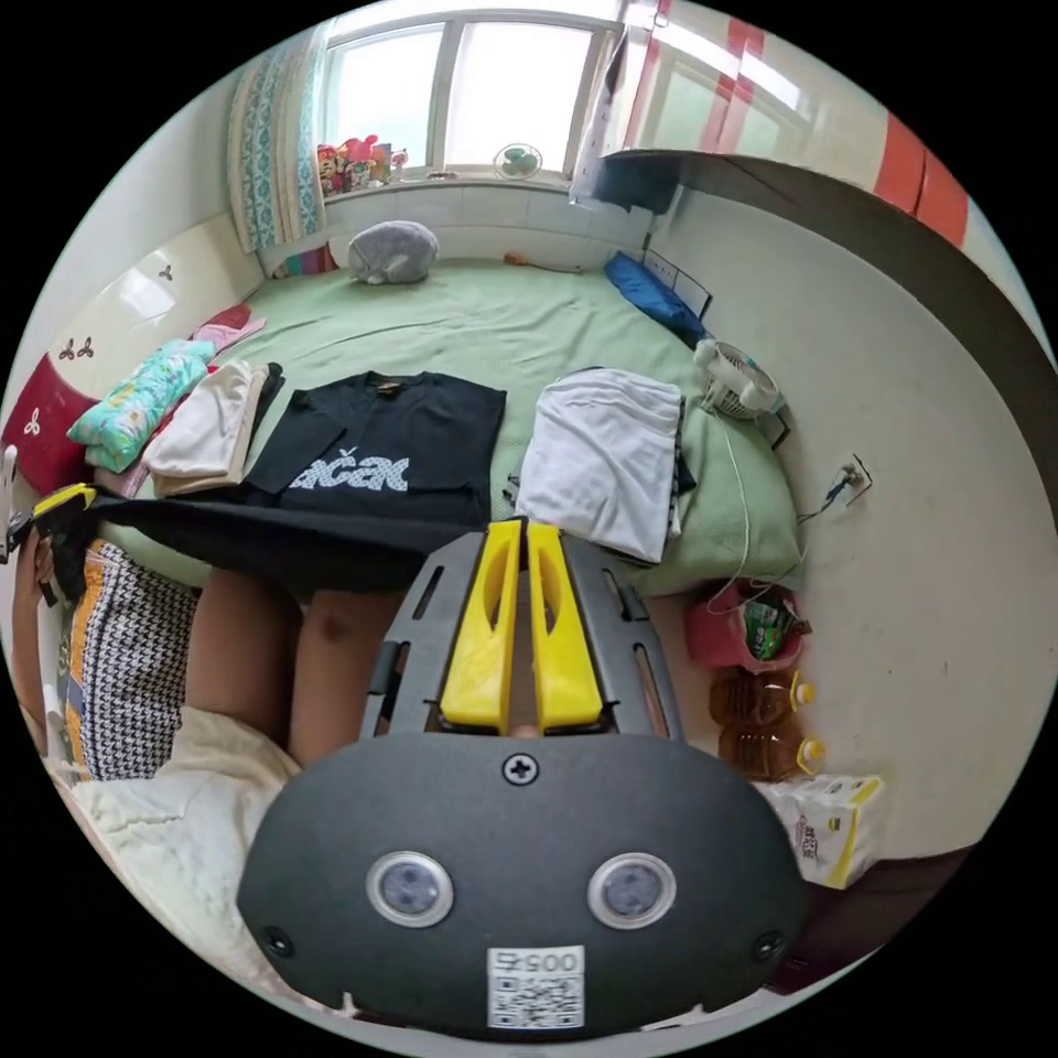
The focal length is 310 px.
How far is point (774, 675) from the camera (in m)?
0.608
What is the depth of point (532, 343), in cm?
72.8
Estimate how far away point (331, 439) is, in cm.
50.5
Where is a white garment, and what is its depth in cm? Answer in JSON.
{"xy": [601, 457], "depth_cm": 48.1}
